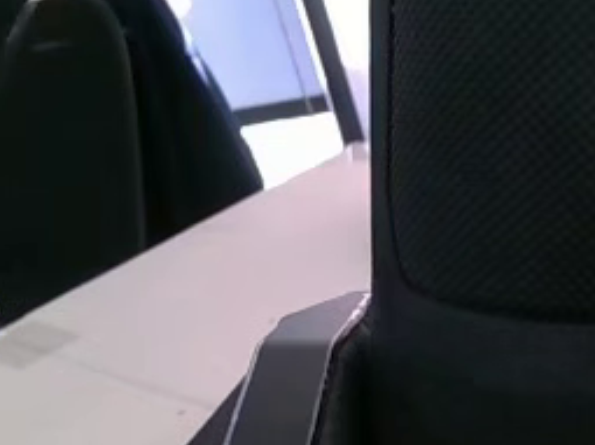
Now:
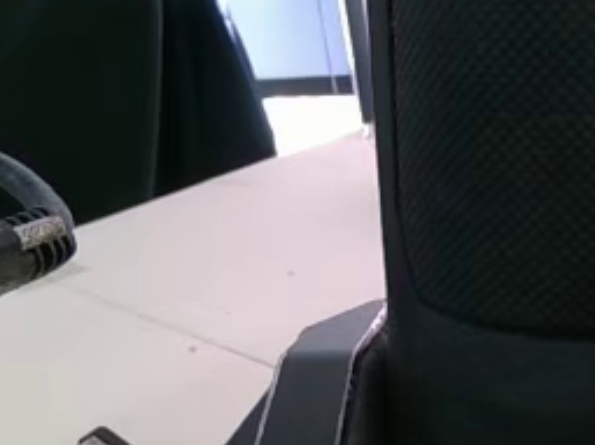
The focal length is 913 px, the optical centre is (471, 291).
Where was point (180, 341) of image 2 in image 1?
[170, 405]
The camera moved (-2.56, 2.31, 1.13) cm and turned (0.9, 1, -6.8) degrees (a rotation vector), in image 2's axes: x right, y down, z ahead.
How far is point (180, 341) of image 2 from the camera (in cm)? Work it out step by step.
Same point in image 1: (170, 405)
Lens distortion: small
With the camera's turn undone = (170, 405) rotated by (-0.9, -1, 6.8) degrees = (139, 383)
Shift in y = 383 - 341 = 42 px
Pixels from centre = 383 - 291 = 92 px
Depth = (focal length * move down - pixels from centre * move ahead) / shift = (913 * 2.31 - 92 * 1.13) / 42 = (2109.03 - 103.96) / 42 = 2005.07 / 42 = 47.7 cm
